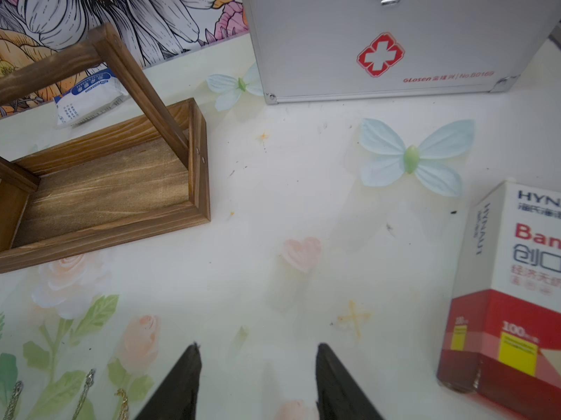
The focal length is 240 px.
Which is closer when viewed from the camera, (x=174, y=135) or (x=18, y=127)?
(x=174, y=135)

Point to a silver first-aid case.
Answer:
(381, 47)

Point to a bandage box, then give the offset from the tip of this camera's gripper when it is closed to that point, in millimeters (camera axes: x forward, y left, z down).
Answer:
(527, 291), offset (59, -152, -10)

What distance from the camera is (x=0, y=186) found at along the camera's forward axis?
289mm

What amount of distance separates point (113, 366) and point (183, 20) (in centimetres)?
48.6

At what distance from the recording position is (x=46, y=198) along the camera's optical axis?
0.312 m

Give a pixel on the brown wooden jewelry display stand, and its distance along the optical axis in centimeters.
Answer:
(101, 189), 30.0 centimeters

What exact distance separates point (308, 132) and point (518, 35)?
184 millimetres

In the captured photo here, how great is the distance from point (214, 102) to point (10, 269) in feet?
1.104

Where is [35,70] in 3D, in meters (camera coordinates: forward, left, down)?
(0.165, 0.188, -0.100)

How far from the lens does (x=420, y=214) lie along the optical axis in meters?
0.227

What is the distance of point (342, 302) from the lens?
204 mm

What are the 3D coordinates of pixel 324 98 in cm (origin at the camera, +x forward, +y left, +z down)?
(29.9, -5.2, -12.6)

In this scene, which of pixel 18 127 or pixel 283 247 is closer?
pixel 283 247

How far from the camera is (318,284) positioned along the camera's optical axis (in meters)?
0.213

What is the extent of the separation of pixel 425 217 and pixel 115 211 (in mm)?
345

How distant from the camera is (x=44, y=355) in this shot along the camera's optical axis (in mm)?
219

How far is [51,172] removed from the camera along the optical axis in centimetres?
32.9

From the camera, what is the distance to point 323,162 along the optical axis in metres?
0.267

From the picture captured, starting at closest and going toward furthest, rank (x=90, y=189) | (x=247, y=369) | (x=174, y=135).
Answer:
1. (x=247, y=369)
2. (x=174, y=135)
3. (x=90, y=189)
